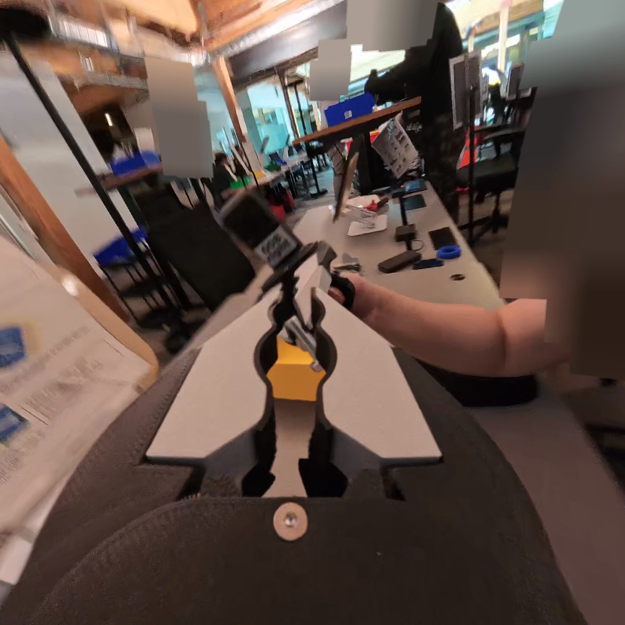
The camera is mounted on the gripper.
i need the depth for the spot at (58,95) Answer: About 4.390 metres.
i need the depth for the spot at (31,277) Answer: About 0.374 metres.
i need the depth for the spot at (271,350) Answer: About 0.103 metres.
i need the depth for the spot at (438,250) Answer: About 0.940 metres.
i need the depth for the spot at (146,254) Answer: About 2.309 metres.
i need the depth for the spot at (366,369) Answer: About 0.087 metres.
